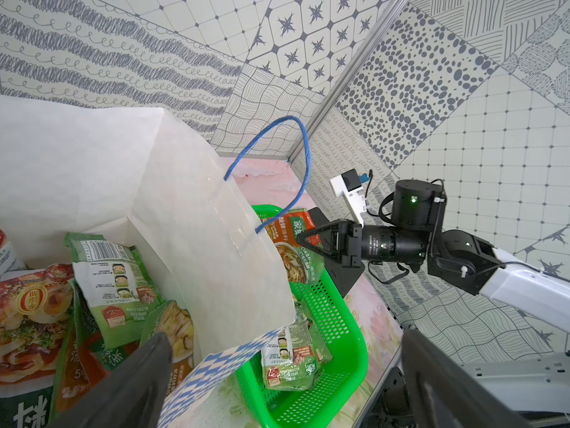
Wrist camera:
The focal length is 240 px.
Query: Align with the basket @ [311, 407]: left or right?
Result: Right
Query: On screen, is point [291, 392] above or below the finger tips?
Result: Below
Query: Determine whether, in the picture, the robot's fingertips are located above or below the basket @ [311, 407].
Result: Above
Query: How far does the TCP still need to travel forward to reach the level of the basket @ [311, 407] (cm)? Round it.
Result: Approximately 14 cm
